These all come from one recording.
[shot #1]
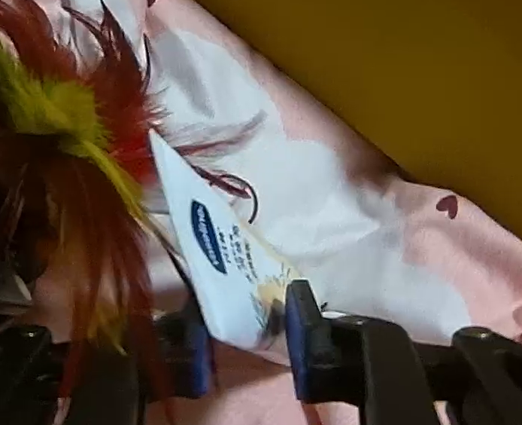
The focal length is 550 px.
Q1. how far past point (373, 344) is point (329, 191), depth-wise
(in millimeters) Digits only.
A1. 161

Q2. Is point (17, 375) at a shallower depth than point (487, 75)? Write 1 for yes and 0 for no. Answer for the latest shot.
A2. 1

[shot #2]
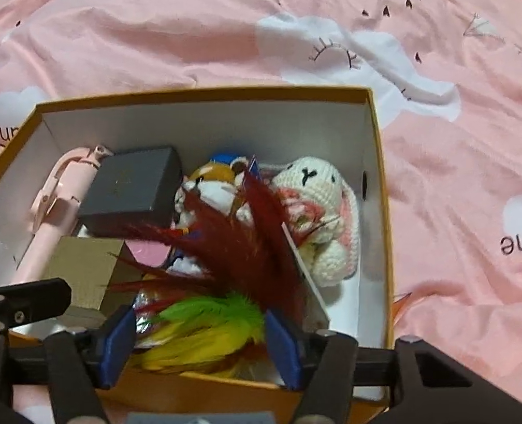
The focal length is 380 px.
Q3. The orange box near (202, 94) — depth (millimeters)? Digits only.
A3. 283

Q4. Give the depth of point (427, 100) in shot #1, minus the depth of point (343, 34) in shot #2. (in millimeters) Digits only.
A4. -162

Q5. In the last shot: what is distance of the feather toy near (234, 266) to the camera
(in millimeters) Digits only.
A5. 209

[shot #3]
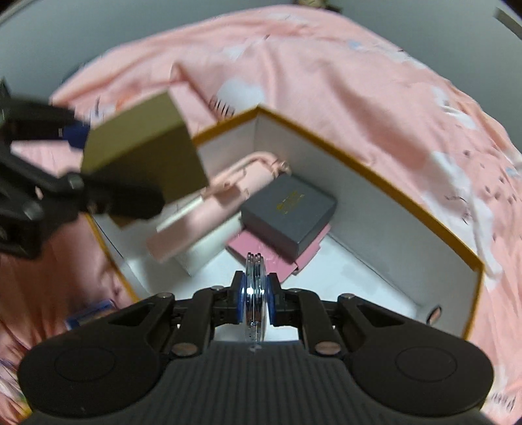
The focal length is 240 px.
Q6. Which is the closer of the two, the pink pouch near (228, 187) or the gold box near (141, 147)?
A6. gold box

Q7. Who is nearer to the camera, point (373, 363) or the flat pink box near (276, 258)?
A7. point (373, 363)

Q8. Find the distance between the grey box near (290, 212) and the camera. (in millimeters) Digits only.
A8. 242

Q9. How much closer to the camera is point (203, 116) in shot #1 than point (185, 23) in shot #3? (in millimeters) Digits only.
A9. 792

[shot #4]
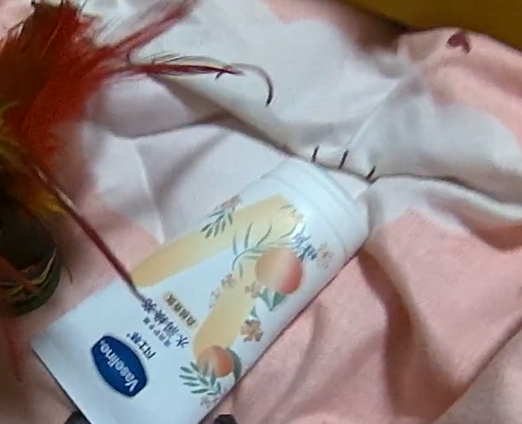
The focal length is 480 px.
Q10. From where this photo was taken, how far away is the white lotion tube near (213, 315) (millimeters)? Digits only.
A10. 135

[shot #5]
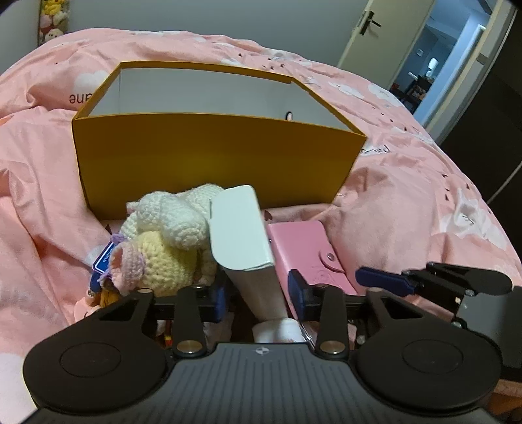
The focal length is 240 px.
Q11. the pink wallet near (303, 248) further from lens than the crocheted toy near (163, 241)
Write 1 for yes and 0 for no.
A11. 1

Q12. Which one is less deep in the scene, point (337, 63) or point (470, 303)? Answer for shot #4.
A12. point (470, 303)

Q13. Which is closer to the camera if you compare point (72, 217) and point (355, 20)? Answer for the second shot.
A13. point (72, 217)

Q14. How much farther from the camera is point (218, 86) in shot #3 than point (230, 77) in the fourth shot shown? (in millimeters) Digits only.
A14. 114

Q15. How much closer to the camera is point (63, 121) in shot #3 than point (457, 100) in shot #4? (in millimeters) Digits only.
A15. 61

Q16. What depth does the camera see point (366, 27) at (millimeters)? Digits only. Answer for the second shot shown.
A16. 404

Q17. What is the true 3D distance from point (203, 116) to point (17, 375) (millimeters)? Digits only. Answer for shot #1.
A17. 175

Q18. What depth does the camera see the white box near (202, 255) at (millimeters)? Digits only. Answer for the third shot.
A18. 256

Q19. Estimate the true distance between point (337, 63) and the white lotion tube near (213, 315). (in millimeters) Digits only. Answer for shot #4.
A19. 126

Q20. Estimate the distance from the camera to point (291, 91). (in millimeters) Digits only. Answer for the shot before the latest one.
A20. 191

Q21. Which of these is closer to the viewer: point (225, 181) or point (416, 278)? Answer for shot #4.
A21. point (416, 278)

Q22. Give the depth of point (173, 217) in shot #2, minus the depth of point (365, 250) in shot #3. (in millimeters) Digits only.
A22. 46

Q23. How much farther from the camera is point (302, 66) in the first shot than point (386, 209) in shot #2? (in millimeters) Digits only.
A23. 66

